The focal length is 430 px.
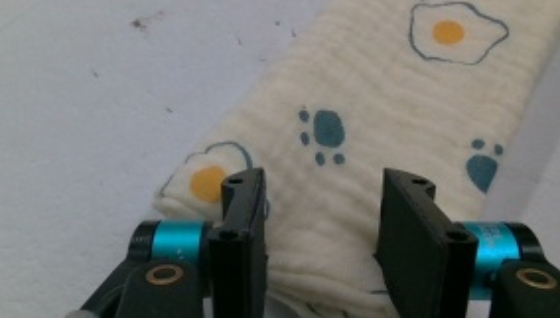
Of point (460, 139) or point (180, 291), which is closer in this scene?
point (180, 291)

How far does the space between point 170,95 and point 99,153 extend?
30 millimetres

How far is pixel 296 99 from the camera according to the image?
0.123 metres

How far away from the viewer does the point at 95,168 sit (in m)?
0.132

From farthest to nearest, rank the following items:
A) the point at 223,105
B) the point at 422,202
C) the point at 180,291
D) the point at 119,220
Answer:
the point at 223,105 → the point at 119,220 → the point at 422,202 → the point at 180,291

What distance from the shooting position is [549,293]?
6.3 centimetres

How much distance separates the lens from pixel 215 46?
0.524 ft

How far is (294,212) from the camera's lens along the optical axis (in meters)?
0.101

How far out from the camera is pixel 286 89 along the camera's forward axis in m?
0.124

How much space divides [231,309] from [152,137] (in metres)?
0.081

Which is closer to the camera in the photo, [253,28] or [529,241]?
[529,241]

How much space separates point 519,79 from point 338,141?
0.069 metres

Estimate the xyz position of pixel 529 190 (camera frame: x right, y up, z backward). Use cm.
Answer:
(7.7, -1.0, -13.0)

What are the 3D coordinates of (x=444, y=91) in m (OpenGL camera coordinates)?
(0.052, 0.021, -0.135)

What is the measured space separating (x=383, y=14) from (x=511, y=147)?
0.203 ft

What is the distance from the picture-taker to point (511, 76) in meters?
0.141

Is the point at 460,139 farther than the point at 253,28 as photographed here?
No

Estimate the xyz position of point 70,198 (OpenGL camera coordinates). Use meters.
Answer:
(-0.062, -0.012, -0.126)

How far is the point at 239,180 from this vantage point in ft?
0.305

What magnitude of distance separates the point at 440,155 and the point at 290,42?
72 mm

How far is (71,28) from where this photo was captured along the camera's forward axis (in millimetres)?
164

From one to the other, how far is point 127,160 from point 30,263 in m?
0.039

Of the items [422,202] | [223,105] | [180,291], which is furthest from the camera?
[223,105]
